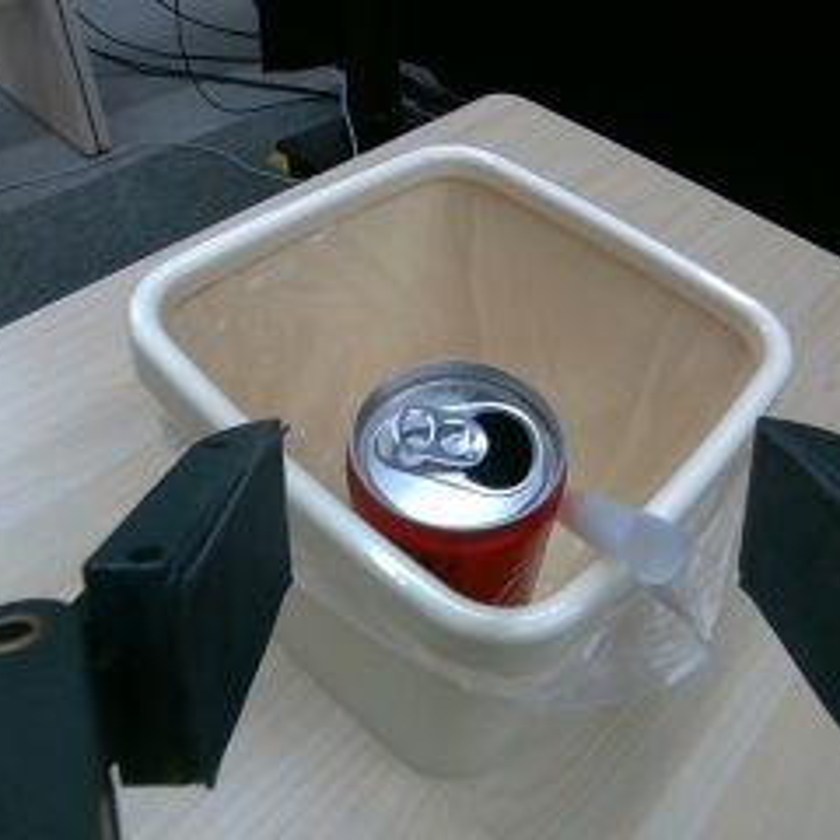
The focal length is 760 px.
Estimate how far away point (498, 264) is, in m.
0.311
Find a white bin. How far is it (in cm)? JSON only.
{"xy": [246, 267], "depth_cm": 24.4}
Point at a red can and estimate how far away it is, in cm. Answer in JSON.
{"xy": [456, 474], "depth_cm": 18.5}
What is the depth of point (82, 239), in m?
1.421
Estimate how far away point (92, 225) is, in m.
1.448
